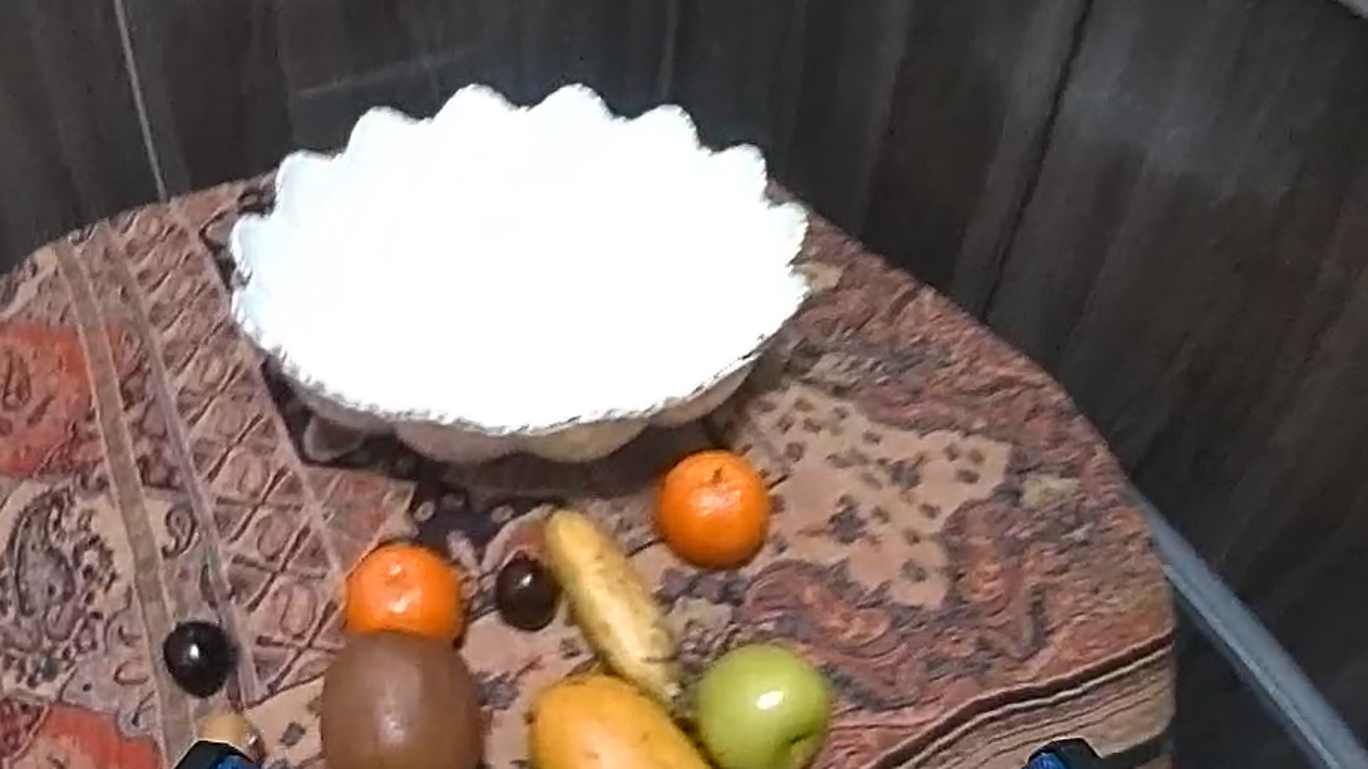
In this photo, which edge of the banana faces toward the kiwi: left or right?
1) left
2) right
1
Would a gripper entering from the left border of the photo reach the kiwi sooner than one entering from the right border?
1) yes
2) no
1
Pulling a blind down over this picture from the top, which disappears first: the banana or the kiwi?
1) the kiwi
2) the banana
2
